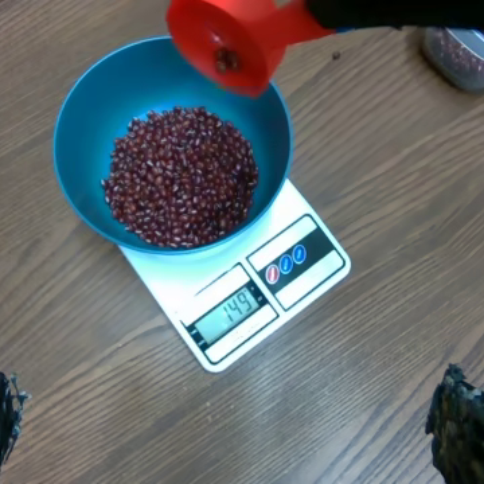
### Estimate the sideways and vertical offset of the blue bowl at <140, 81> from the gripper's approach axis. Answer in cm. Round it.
left by 7 centimetres; up by 4 centimetres

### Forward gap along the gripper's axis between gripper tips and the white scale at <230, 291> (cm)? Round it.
23 centimetres

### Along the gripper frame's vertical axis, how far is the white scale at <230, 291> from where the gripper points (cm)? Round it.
down by 12 centimetres

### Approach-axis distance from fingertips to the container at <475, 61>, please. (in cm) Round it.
34 centimetres

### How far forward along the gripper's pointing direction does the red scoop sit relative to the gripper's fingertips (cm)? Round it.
15 centimetres

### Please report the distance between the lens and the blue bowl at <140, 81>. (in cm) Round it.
35 centimetres

